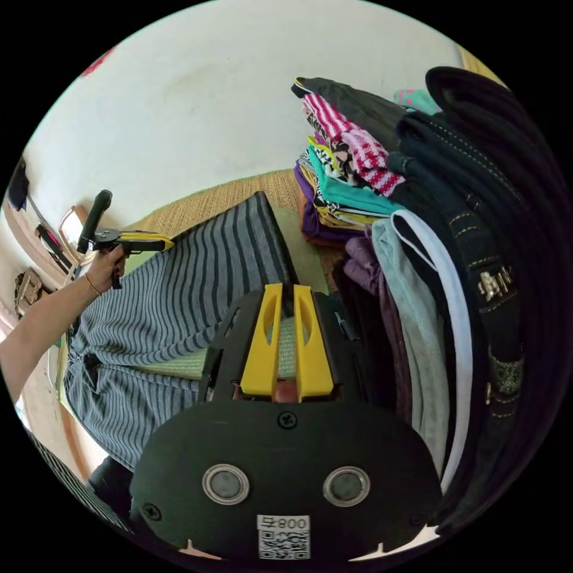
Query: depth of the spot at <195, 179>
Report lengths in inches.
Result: 19.1 in
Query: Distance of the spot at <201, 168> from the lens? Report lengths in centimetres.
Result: 45.0 cm
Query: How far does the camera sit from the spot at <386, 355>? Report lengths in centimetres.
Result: 15.6 cm
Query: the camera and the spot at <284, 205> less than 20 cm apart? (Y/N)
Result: N
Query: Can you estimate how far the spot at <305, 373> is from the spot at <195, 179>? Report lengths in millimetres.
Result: 709 mm
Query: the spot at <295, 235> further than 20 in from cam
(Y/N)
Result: N
